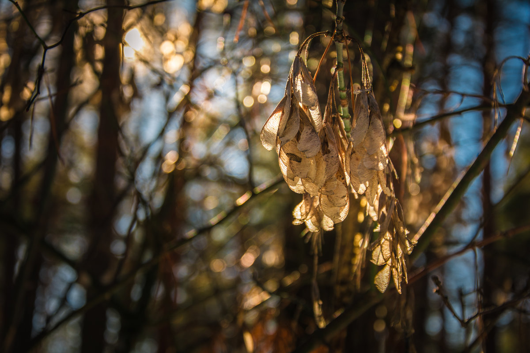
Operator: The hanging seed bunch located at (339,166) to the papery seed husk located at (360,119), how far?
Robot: Best guess: 3.5 cm.
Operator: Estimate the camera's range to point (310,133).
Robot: Around 31.1 cm.
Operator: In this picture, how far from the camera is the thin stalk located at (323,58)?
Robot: 33.8 cm, roughly.
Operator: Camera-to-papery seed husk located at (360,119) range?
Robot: Around 31.8 cm.
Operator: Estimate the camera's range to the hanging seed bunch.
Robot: It's roughly 33.7 cm from the lens.
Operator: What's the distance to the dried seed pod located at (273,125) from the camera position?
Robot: It's about 31.7 cm away.
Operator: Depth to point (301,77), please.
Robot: 31.9 cm, roughly.
